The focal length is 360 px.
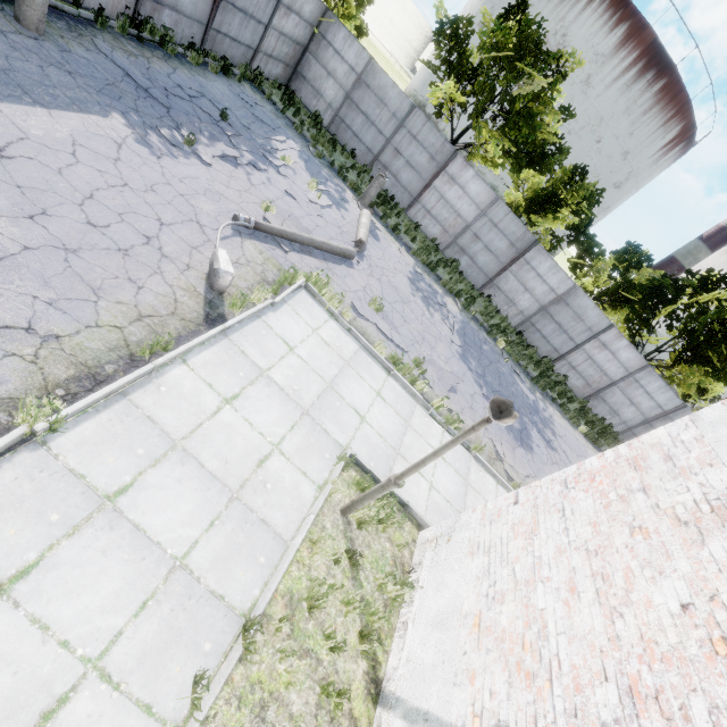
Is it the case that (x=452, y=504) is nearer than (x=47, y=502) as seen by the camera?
No

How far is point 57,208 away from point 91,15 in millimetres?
8129

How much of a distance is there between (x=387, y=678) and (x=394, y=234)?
49.4 feet

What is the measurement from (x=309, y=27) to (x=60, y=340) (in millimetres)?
19407

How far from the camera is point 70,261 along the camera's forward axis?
206 inches

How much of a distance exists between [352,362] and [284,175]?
750cm

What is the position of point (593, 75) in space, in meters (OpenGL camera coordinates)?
(37.67, 47.16, -59.53)

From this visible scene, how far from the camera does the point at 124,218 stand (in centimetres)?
636

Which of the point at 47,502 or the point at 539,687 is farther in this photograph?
the point at 47,502

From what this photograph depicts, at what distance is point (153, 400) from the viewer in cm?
484

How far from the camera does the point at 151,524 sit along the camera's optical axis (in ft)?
13.2

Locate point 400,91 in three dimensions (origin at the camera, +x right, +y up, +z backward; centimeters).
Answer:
(172, 1268, -1694)

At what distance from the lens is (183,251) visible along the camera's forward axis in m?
6.84

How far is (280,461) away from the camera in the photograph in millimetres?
5562

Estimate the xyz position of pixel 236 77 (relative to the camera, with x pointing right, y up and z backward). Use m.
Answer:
(-4.95, 11.16, -14.20)

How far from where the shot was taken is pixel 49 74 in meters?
7.28

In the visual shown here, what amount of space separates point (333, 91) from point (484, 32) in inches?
280

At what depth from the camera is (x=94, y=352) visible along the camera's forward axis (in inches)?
185

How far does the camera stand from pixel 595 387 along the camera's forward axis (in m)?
20.1

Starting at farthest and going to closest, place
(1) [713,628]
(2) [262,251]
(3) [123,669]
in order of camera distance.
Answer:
1. (2) [262,251]
2. (3) [123,669]
3. (1) [713,628]

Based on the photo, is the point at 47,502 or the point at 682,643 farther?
the point at 47,502

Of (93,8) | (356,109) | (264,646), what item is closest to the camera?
(264,646)

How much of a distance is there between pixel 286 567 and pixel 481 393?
9.11m
